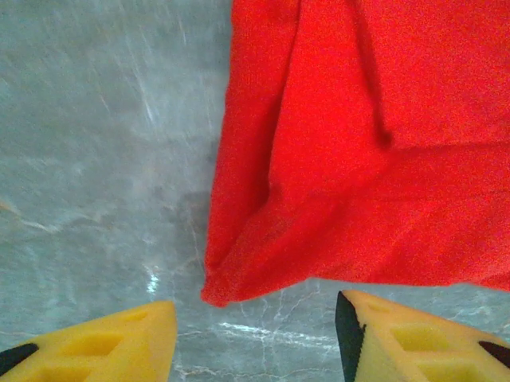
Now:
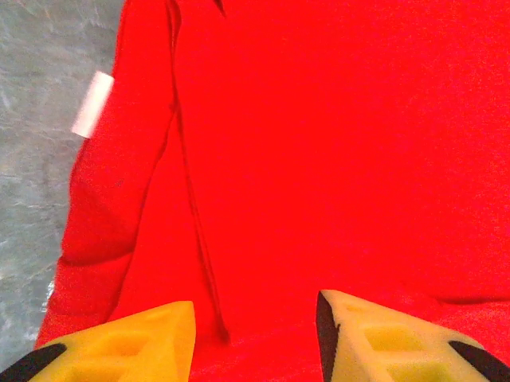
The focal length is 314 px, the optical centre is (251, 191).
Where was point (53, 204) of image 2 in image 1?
[190, 205]
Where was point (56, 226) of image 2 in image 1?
[193, 225]
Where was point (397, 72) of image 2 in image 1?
out of view
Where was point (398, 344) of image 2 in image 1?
on the gripper
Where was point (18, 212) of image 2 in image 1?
[162, 213]
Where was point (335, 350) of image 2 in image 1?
on the gripper
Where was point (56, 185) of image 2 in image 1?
[192, 186]
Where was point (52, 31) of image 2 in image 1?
[184, 42]
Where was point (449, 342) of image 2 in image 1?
on the gripper
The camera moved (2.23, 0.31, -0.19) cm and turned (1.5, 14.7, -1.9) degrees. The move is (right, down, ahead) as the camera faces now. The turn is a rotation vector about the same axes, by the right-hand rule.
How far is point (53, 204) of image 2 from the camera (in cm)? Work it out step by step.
Same point in image 1: (190, 205)
Lens distortion: small
Without the rotation = (190, 205) rotated by (-1.5, -14.7, 1.9) degrees = (99, 211)
Parallax in x = 99 − 53 = 46 px
Pixels from centre = 99 − 251 = -152 px
Depth = (focal length × move right − pixels from centre × move ahead) ÷ parallax = (314 × 2.23 − (-152) × (-0.19)) ÷ 46 = (700.22 − 28.88) ÷ 46 = 671.34 ÷ 46 = 14.6 cm
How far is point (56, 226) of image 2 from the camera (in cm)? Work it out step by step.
Same point in image 1: (193, 225)
Lens distortion: small
Without the rotation = (193, 225) rotated by (-1.5, -14.7, 1.9) degrees = (102, 233)
Parallax in x = 102 − 56 = 46 px
Pixels from centre = 102 − 251 = -149 px
Depth = (focal length × move right − pixels from centre × move ahead) ÷ parallax = (314 × 2.23 − (-149) × (-0.19)) ÷ 46 = (700.22 − 28.31) ÷ 46 = 671.91 ÷ 46 = 14.6 cm
